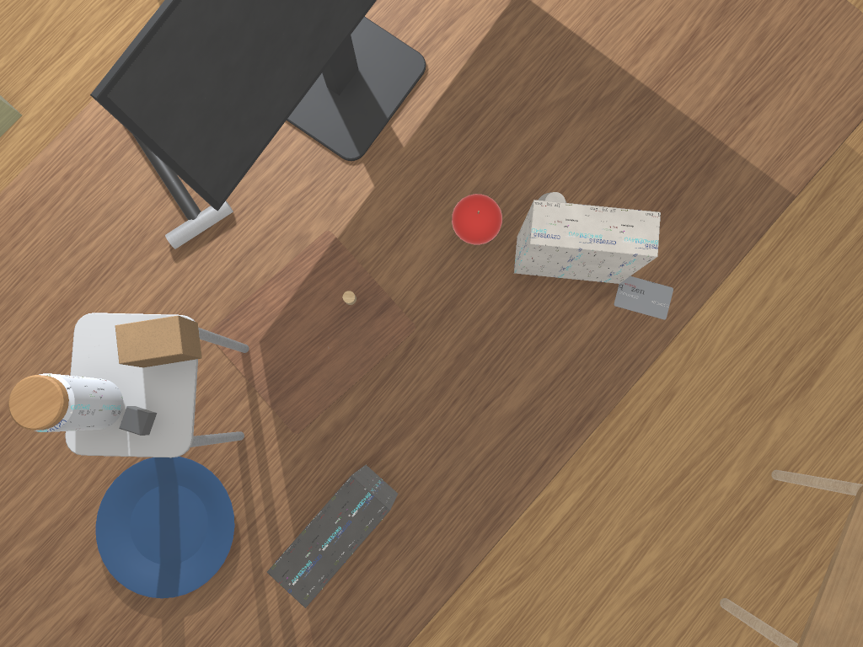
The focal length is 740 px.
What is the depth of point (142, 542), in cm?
113.7
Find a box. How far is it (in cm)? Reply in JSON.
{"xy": [586, 242], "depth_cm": 98.0}
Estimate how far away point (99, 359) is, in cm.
89.3
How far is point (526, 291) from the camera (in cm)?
118.4
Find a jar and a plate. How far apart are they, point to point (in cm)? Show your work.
Jar: at (65, 403), depth ~ 74.7 cm
Plate: at (164, 526), depth ~ 113.9 cm
Offset across the image ~ 23.8 cm
Depth offset = 113.9 - 74.7 = 39.2 cm
Total distance = sqrt(offset across the image**2 + depth offset**2) = sqrt(23.8**2 + 39.2**2) = 45.9 cm
